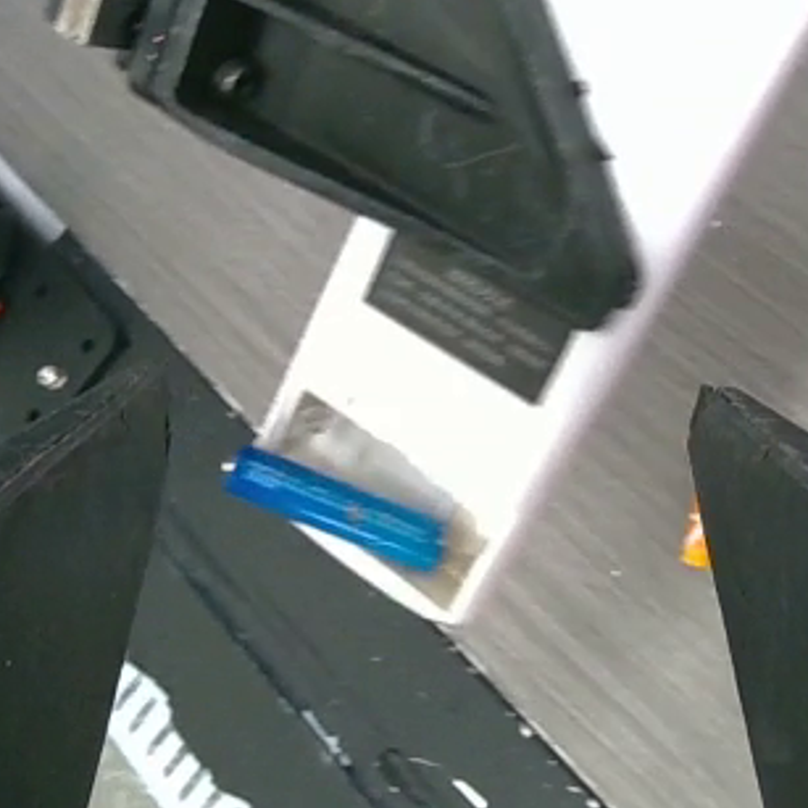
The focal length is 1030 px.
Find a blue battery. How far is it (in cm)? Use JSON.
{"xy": [280, 485], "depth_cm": 18.9}
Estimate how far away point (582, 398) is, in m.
0.17
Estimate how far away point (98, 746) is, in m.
0.12
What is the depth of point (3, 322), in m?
0.47
